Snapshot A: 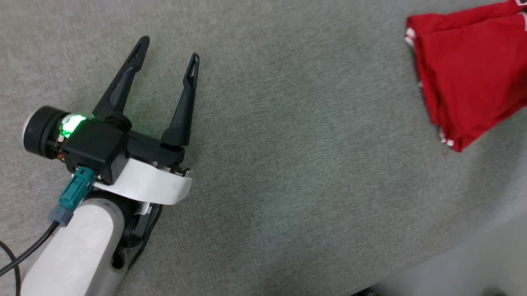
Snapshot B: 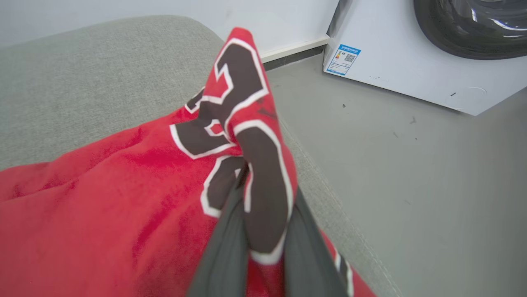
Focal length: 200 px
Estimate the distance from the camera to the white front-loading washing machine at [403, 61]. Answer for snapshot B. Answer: ~63.8 centimetres
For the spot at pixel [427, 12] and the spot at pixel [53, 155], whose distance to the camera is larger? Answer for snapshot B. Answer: the spot at pixel [427, 12]
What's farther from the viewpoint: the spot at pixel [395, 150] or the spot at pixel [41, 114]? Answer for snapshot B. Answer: the spot at pixel [395, 150]
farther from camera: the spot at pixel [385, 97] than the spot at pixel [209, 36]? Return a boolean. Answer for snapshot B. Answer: true
